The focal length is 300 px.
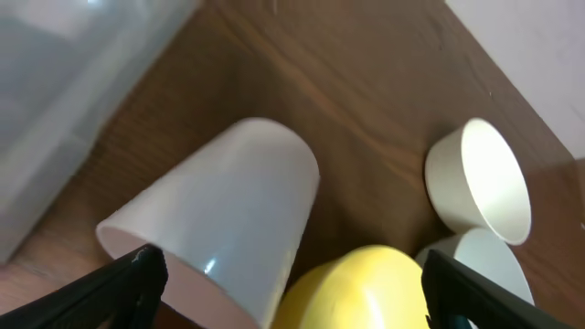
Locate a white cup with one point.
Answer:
(219,210)

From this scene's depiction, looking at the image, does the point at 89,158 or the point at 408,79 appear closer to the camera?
the point at 89,158

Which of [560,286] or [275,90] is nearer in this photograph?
[275,90]

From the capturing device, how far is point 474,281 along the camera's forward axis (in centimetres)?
7.0

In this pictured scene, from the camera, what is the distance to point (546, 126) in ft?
1.801

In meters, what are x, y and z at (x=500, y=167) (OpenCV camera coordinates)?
(0.224, 0.005, 0.313)

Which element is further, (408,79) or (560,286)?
(560,286)

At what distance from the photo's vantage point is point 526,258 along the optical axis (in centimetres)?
35.7

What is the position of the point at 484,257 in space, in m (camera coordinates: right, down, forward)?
(0.169, 0.081, 0.254)

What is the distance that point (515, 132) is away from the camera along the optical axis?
1.497 feet

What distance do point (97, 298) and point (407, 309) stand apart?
187 mm

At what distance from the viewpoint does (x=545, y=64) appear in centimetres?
47.2

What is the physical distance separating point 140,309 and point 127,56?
140 mm

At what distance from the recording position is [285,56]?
234 millimetres

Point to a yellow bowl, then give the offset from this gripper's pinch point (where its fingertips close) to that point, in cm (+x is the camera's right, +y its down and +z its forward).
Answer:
(366, 283), offset (5.3, 4.8, 10.8)

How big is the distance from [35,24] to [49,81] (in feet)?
0.103

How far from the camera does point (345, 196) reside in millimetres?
226

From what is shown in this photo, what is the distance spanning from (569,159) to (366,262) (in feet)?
2.061

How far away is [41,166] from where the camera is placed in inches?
5.18
